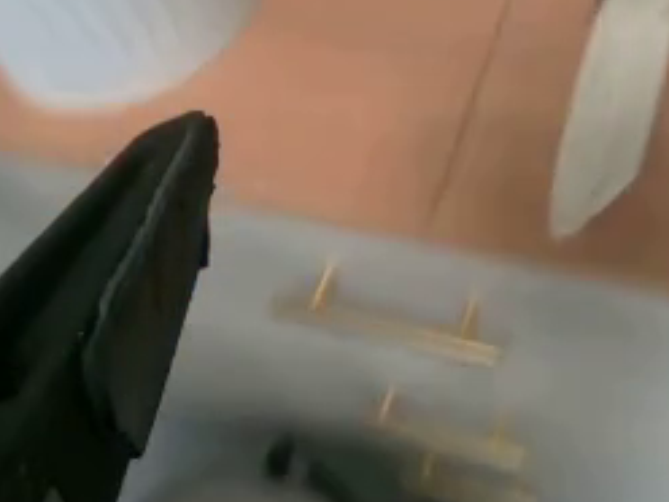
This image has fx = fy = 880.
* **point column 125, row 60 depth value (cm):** 45
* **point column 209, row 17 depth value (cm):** 45
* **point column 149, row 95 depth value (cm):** 46
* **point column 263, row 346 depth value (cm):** 77
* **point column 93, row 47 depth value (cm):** 44
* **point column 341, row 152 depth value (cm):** 42
